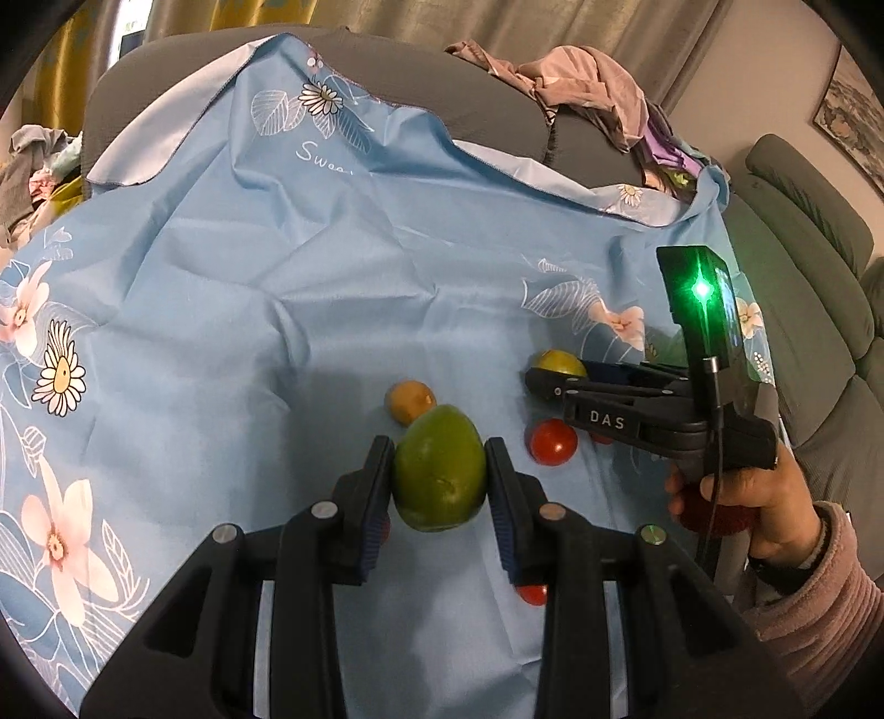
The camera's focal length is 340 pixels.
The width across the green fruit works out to 3.0 centimetres.
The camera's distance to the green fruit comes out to 10.0 centimetres.
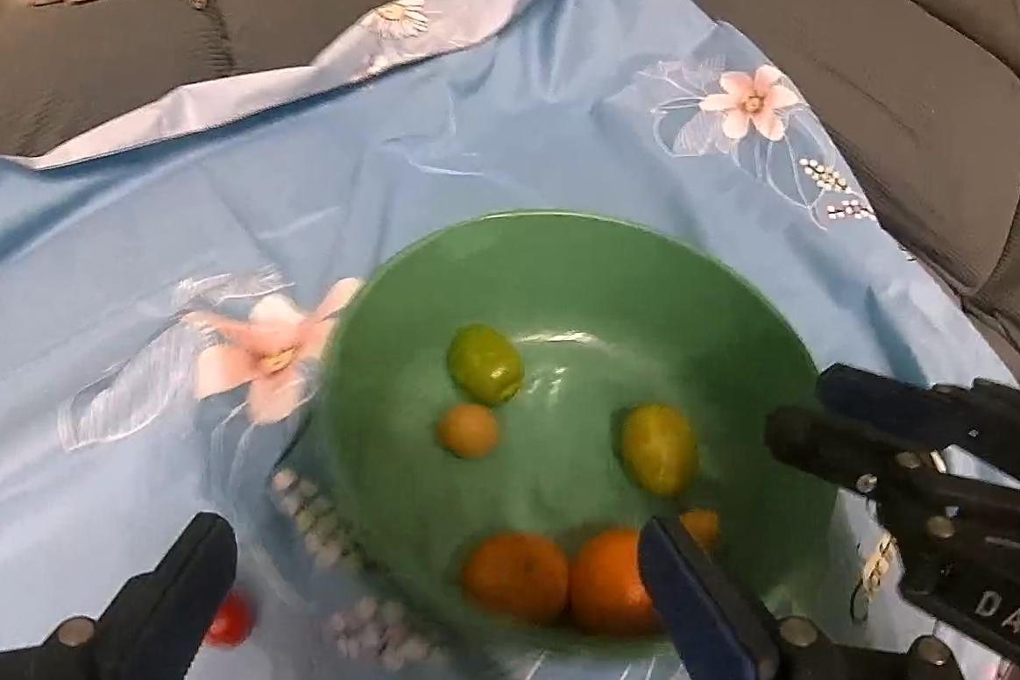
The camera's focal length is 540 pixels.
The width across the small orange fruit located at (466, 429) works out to 2.9 centimetres.
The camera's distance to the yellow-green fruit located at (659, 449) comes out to 22.5 centimetres.
